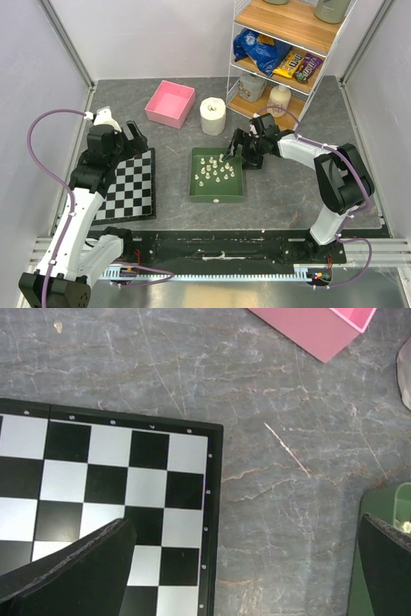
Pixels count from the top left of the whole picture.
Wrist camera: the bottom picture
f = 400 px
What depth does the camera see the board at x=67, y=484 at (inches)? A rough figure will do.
About 12 inches.
